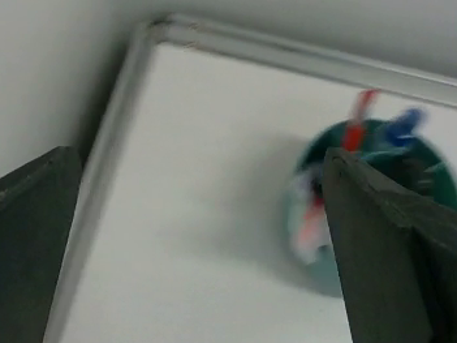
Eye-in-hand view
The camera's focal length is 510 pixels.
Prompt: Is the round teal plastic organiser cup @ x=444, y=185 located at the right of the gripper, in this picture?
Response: Yes.

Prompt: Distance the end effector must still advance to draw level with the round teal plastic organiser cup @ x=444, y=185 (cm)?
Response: Roughly 14.4 centimetres.

